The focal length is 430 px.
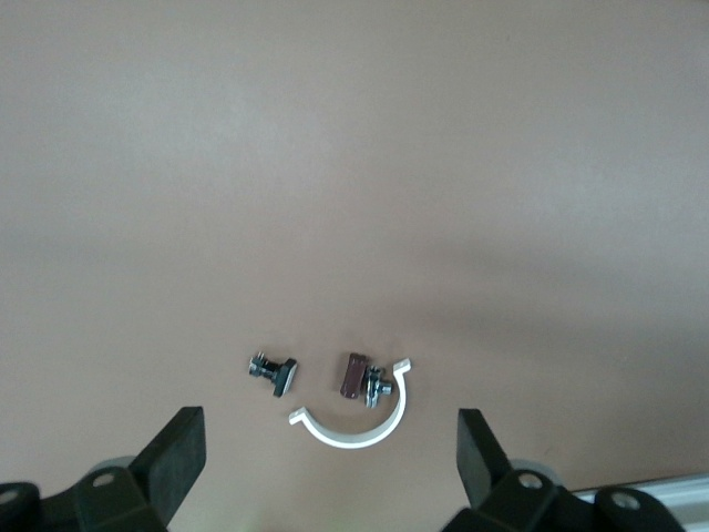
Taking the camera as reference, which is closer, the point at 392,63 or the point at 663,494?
the point at 392,63

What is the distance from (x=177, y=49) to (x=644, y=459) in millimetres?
913

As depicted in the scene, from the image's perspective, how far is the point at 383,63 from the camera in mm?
563

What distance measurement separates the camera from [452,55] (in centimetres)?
56.1

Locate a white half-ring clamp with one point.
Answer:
(351,441)

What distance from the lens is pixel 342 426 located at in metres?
0.661

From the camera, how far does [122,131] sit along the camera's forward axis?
1.900 ft

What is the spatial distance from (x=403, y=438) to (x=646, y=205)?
0.489m

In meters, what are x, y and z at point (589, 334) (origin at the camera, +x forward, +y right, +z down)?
(0.633, 0.344, 0.094)

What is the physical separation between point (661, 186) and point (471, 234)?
0.272 meters

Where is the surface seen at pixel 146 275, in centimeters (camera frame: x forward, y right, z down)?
(61.7, -30.5, 0.7)

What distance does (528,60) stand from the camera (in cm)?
56.1

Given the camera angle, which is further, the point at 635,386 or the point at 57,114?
the point at 635,386

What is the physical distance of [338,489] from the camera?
682 mm

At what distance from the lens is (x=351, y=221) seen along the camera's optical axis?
602 mm

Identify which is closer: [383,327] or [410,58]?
[410,58]

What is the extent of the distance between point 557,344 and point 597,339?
0.060 m

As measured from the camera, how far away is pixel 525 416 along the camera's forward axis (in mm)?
658
